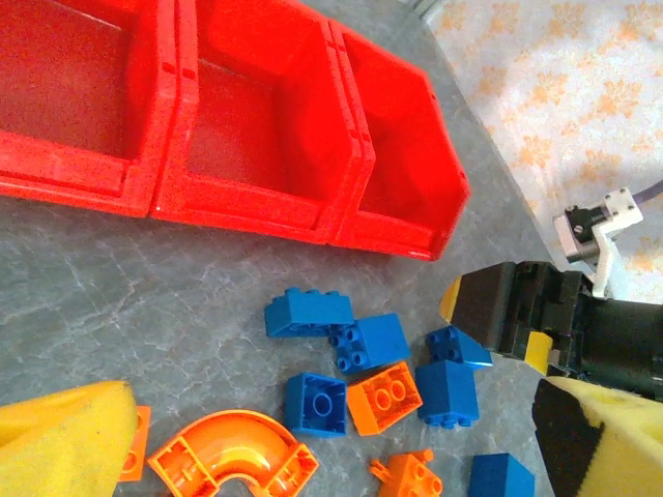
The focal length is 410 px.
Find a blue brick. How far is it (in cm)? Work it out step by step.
Pixel: (498, 473)
Endpoints: (471, 475), (531, 475)
Size in the image = 531 − 471 = 60 px
Real size ≈ 4.3 cm
Distance = focal length × real size / size in the image = 410 × 4.3 / 60 = 29.4 cm
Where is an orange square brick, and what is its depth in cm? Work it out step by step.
Pixel: (385, 398)
Endpoints: (372, 376), (394, 423)
Size in the image = √((394 − 372)² + (423 − 376)²) = 52 px
Real size ≈ 3.3 cm
Distance = focal length × real size / size in the image = 410 × 3.3 / 52 = 26.0 cm
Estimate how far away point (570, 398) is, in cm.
7.8
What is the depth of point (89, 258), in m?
0.217
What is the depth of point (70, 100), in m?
0.247
